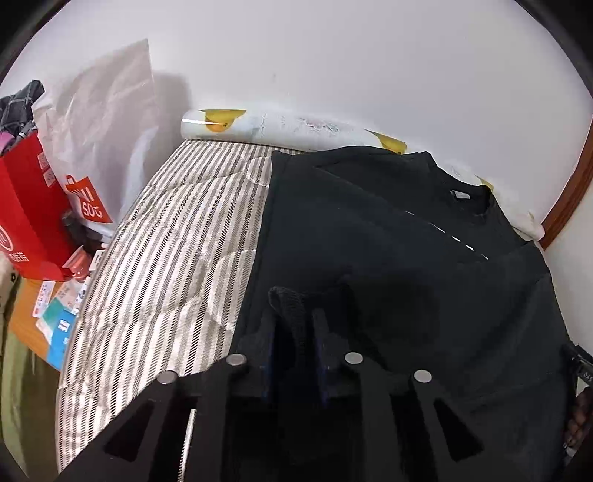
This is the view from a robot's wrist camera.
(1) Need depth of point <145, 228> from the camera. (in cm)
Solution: I'd estimate 16 cm.
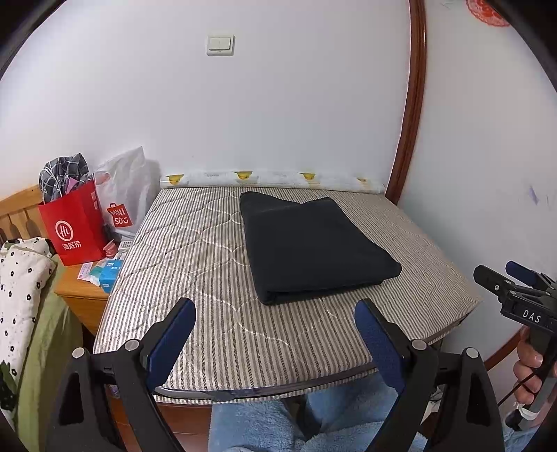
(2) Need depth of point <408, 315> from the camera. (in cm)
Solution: I'd estimate 33 cm.
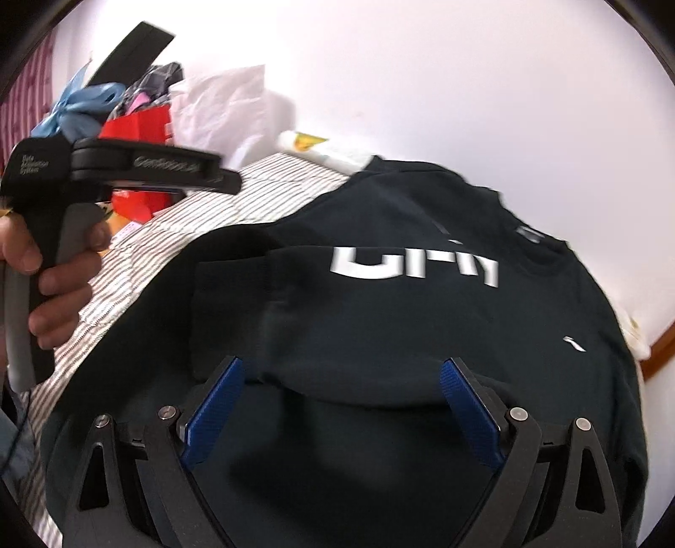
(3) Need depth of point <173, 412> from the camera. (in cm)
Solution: I'd estimate 7 cm.
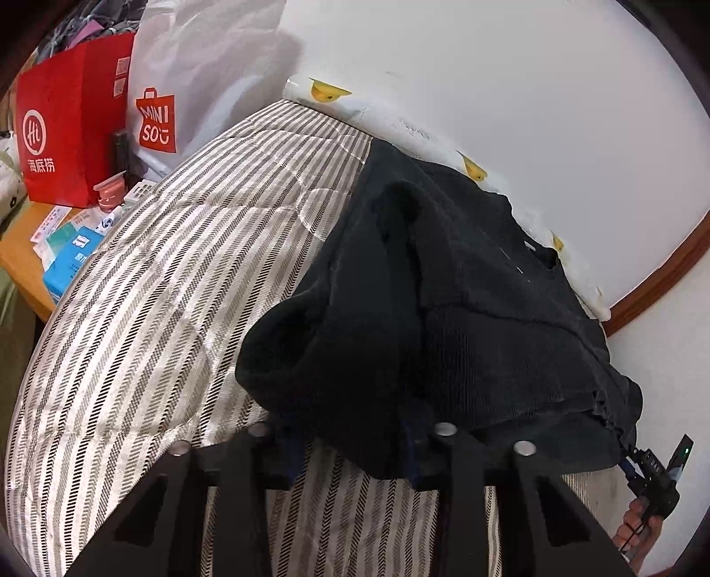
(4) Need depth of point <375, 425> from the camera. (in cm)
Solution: I'd estimate 10 cm.
